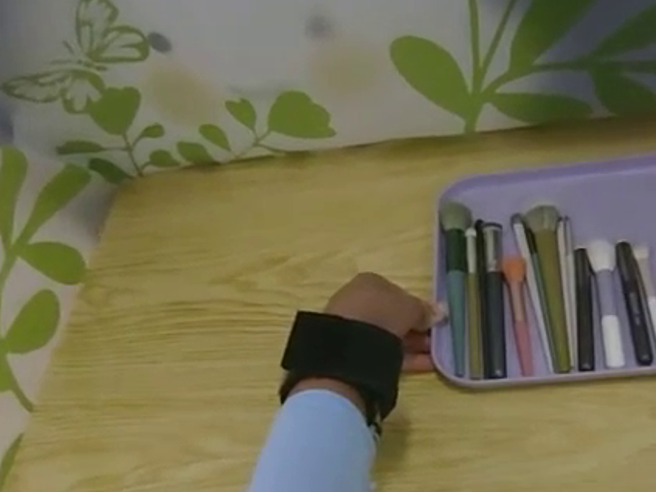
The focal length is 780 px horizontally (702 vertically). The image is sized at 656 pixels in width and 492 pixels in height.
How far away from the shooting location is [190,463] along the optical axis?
21.18 inches

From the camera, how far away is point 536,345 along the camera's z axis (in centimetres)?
50.9

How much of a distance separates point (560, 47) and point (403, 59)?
0.116 metres

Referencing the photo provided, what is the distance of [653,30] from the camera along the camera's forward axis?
54.3 centimetres

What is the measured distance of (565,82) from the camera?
59.8 cm

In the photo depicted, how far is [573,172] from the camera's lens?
2.003 feet

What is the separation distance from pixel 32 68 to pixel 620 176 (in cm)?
44.2

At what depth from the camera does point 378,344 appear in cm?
43.7

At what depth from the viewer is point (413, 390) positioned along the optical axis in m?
0.517

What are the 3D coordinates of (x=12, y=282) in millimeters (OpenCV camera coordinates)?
(-225, 33, 612)

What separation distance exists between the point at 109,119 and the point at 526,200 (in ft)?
1.170

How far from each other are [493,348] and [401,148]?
263 mm

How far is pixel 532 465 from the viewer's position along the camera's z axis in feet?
1.490

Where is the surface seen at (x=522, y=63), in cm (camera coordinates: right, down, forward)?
(14.4, -14.7, 58.6)

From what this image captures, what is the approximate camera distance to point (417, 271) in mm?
596

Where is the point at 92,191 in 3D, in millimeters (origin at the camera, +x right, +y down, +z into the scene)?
(-198, -48, 728)
